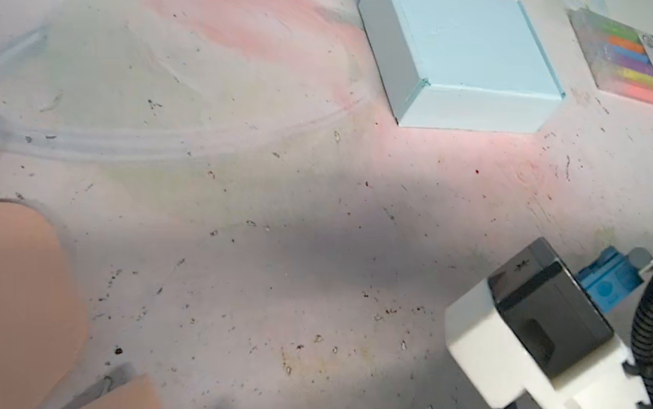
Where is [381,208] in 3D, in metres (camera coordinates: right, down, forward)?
(0.038, 0.003, 0.333)

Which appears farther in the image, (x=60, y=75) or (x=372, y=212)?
(x=372, y=212)

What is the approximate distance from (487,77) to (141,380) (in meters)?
0.29

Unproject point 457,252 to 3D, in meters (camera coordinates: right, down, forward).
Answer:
(0.092, 0.032, 0.341)

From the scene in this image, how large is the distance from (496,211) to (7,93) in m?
0.31

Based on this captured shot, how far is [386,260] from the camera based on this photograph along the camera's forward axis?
0.32 meters

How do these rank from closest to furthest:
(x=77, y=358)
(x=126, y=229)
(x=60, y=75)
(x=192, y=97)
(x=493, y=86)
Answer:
1. (x=77, y=358)
2. (x=126, y=229)
3. (x=60, y=75)
4. (x=192, y=97)
5. (x=493, y=86)

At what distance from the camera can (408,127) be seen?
377 millimetres

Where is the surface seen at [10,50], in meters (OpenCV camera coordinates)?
(-0.160, -0.074, 0.287)

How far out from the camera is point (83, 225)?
0.26 meters

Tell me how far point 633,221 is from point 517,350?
37.3 cm

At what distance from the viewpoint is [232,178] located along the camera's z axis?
30.2cm

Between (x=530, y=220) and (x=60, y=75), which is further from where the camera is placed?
(x=530, y=220)

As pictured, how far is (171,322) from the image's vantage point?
25.4 cm

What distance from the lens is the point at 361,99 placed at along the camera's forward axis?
37.0 cm

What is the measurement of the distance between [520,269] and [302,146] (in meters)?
0.20

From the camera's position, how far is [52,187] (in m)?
0.26

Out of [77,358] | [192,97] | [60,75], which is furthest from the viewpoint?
[192,97]

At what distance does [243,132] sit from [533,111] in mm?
243

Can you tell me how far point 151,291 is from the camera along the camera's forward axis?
25.7 centimetres

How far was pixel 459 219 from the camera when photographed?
35.5 centimetres

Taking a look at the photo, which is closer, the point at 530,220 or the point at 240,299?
the point at 240,299

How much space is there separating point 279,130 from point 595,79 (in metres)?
0.39
